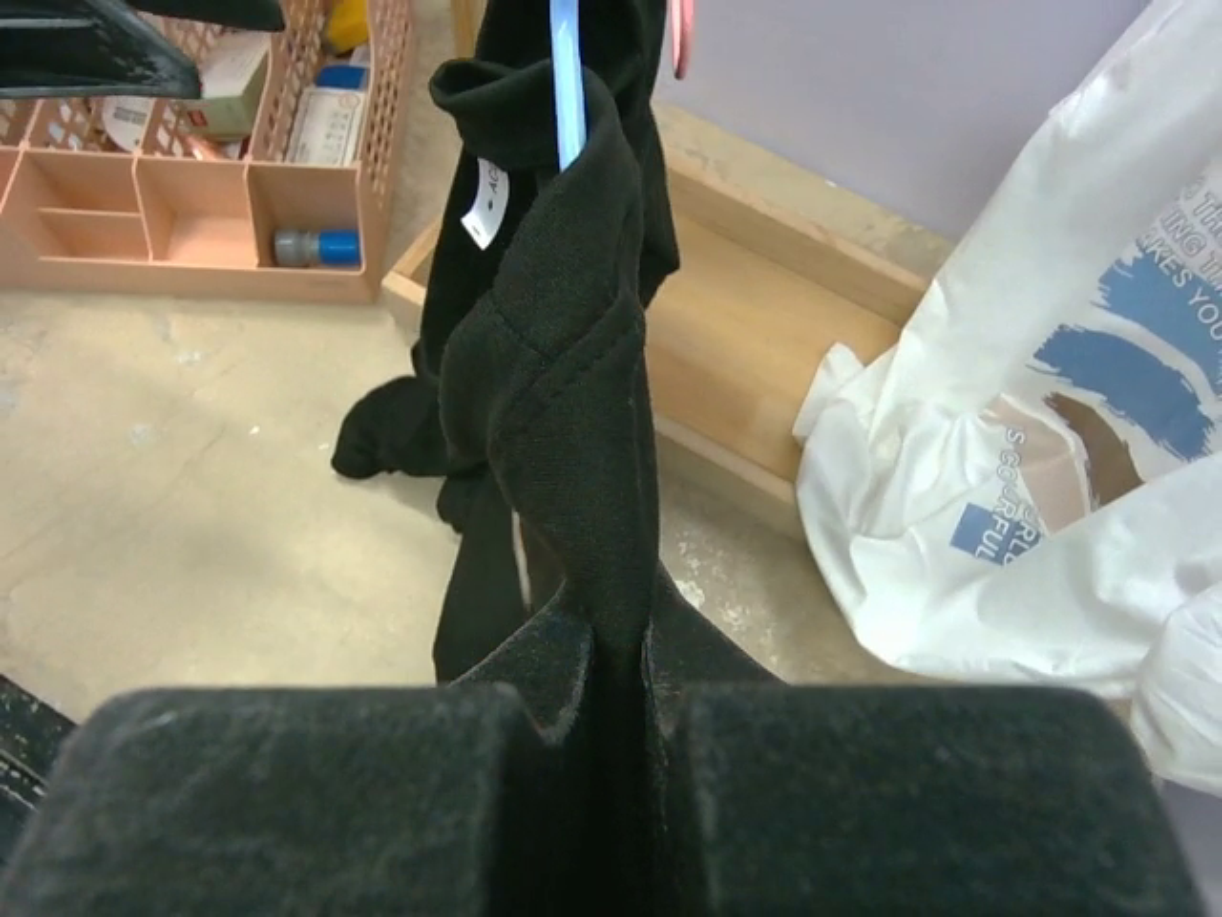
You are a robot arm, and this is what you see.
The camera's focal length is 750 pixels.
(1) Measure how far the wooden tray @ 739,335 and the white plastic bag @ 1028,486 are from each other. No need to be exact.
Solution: 25 cm
